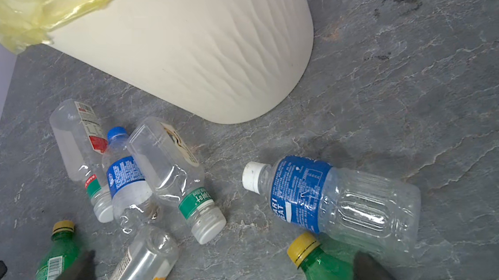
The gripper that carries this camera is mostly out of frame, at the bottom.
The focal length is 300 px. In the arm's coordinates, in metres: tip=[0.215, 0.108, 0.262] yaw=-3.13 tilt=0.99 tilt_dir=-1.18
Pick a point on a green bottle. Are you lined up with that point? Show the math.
Green bottle: pixel (326, 271)
Spot straight below the gripper: (345, 252)
Gap right in the image ≈ -0.012 m
Gap up in the image ≈ -0.013 m
Image right, in the arm's axes = (cos(yaw), sin(yaw)) = (cos(-3.13), sin(-3.13)) = (-1.000, -0.012)
Image up, in the arm's axes = (-sin(yaw), cos(yaw)) = (0.012, -1.000)
Move = gap right × image right + gap up × image up = -0.012 × (-1.000, -0.012) + (-0.013) × (0.012, -1.000) = (0.012, 0.013) m
Goal = tip + move = (0.215, 0.108) + (0.012, 0.013) = (0.227, 0.121) m
Distance to move = √(0.012² + 0.013²) = 0.018 m
Lined up (within 0.02 m)? 0.018 < 0.02, so yes
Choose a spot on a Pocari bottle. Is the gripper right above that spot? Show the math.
Pocari bottle: pixel (361, 207)
Spot straight below the gripper: (345, 252)
Gap right in the image ≈ 0.027 m
Gap up in the image ≈ 0.034 m
Image right, in the arm's axes = (cos(yaw), sin(yaw)) = (cos(-3.13), sin(-3.13)) = (-1.000, -0.012)
Image up, in the arm's axes = (-sin(yaw), cos(yaw)) = (0.012, -1.000)
Move = gap right × image right + gap up × image up = 0.027 × (-1.000, -0.012) + 0.034 × (0.012, -1.000) = (-0.027, -0.034) m
Goal = tip + move = (0.215, 0.108) + (-0.027, -0.034) = (0.188, 0.074) m
Distance to move = √((-0.027)² + (-0.034)²) = 0.043 m
Lined up (within 0.02 m)? 0.043 ≥ 0.02, so no
